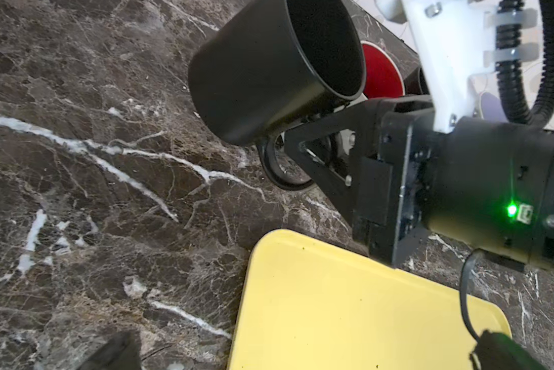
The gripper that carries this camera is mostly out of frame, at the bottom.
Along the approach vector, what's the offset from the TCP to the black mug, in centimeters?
13.0
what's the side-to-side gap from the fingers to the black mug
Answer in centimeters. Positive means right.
-1.5
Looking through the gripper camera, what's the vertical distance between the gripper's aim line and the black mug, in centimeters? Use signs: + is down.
-4.6
